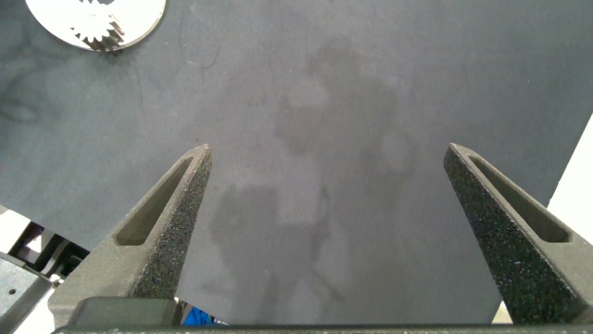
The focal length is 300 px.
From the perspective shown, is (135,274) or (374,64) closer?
(135,274)

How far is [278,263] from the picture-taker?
0.34 m

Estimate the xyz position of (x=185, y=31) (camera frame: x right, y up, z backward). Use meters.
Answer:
(-0.129, 0.153, -0.335)

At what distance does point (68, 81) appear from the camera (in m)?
0.32

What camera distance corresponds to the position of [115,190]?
0.32m

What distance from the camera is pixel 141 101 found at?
12.84 inches

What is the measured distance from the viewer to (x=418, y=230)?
1.194 feet

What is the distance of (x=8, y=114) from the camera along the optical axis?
0.31 meters

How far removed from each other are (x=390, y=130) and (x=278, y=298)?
236mm

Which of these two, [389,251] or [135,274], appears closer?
[135,274]

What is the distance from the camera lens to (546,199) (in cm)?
39.0

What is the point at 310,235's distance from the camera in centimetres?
34.6

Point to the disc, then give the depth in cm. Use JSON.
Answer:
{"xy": [56, 22], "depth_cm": 30.8}

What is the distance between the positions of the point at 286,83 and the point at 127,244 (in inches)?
11.64

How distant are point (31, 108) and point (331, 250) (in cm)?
35.4

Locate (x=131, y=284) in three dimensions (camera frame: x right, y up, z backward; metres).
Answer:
(-0.037, -0.026, -0.066)

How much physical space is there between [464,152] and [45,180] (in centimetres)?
38.3

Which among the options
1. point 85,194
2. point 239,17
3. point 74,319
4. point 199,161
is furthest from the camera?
point 239,17
